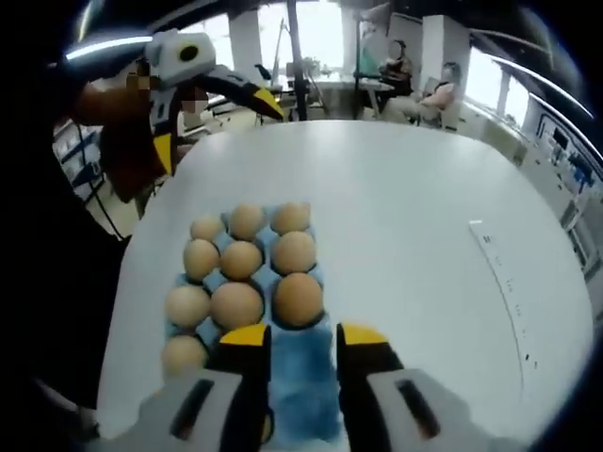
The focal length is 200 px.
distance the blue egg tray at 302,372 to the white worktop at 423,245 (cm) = 19.7
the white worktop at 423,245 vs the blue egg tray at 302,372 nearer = blue egg tray
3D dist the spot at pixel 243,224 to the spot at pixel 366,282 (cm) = 13.8
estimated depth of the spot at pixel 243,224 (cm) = 19.3
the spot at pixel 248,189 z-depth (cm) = 30.4
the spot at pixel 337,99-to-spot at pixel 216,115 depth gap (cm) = 163.2
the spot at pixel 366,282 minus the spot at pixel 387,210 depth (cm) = -6.9
